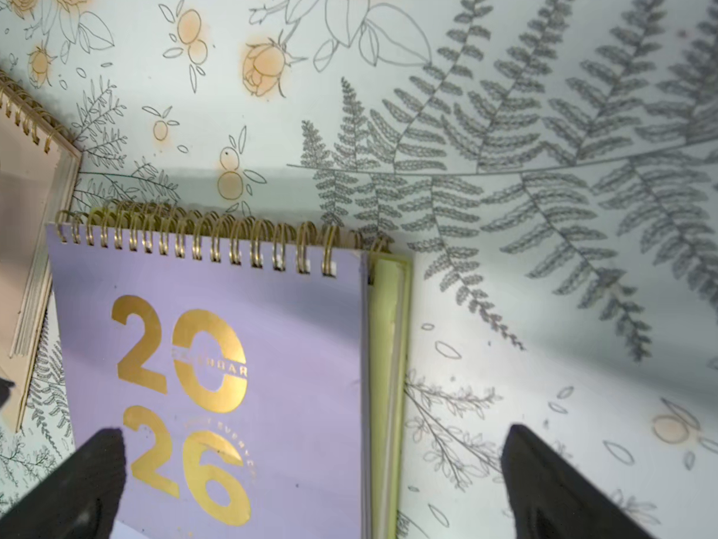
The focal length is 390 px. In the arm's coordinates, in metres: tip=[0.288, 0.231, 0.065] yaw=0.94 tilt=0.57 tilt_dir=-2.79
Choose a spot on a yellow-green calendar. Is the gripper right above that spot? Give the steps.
Yellow-green calendar: at (388, 357)
Where the gripper would land: (348, 395)
Error right in the picture ≈ 0.009 m
Error up in the picture ≈ 0.008 m
Picture right, in the arm's axes = (cos(yaw), sin(yaw)) = (cos(0.94), sin(0.94)) = (0.590, 0.808)
Picture up, in the arm's axes = (-sin(yaw), cos(yaw)) = (-0.808, 0.590)
Move = error right · picture right + error up · picture up = 0.009 · (0.590, 0.808) + 0.008 · (-0.808, 0.590) = (-0.001, 0.012) m
New position = tip + move = (0.288, 0.231) + (-0.001, 0.012) = (0.287, 0.243) m
Length of the move = √((-0.001)² + 0.012²) = 0.012 m
Lined up (within 0.02 m)? 0.012 < 0.02, so yes
